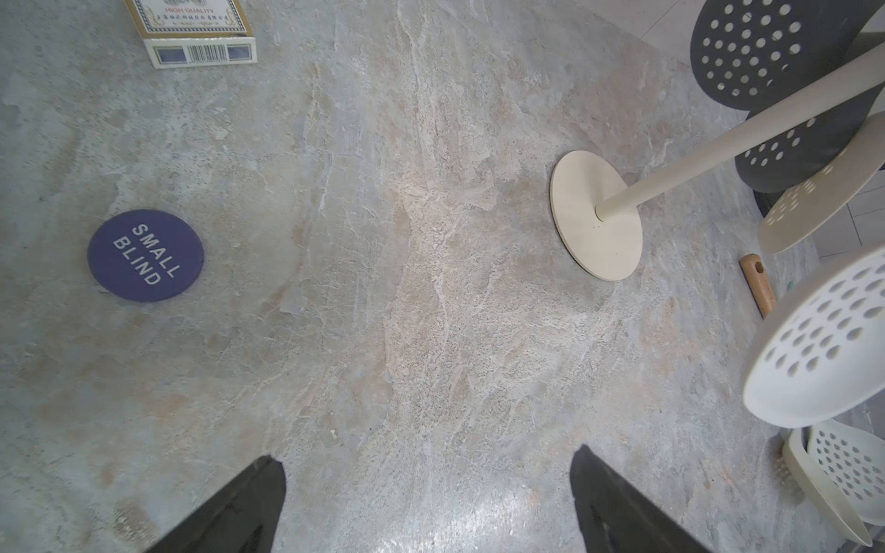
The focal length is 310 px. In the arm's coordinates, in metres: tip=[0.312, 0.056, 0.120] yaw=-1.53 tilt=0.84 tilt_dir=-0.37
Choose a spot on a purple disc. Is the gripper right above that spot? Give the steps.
Purple disc: at (145, 248)
Spot straight below the gripper: (357, 425)
Offset right in the picture ≈ -0.119 m
Offset up in the picture ≈ 0.088 m
Picture right, in the arm's axes = (cos(yaw), sin(yaw)) = (cos(-1.53), sin(-1.53)) = (0.041, -0.999)
Picture up, in the arm's axes = (-sin(yaw), cos(yaw)) = (0.999, 0.041)
Move = offset right × picture right + offset up × picture up = -0.119 × (0.041, -0.999) + 0.088 × (0.999, 0.041) = (0.083, 0.122) m
Target = tip + move = (0.312, 0.056) + (0.083, 0.122) = (0.395, 0.178) m
Length of the move = √(0.083² + 0.122²) = 0.148 m
Lined up (within 0.02 m)? 0.148 ≥ 0.02, so no
